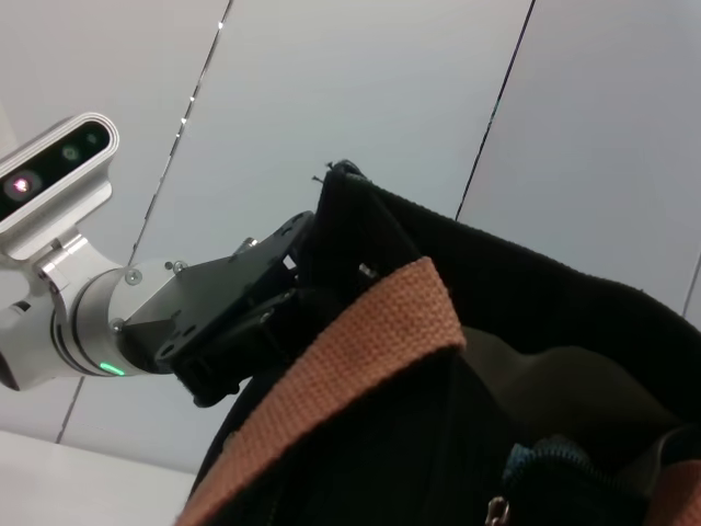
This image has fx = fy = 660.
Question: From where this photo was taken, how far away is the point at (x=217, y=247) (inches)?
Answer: 32.5 inches

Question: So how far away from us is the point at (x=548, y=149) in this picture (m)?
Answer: 0.838 meters

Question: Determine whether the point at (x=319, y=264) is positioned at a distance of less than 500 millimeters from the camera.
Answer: yes

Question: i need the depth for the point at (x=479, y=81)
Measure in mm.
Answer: 941 millimeters

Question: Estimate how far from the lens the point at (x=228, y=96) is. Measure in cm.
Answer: 81.1 centimeters

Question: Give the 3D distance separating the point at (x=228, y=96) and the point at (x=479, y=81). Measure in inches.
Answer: 14.1 inches

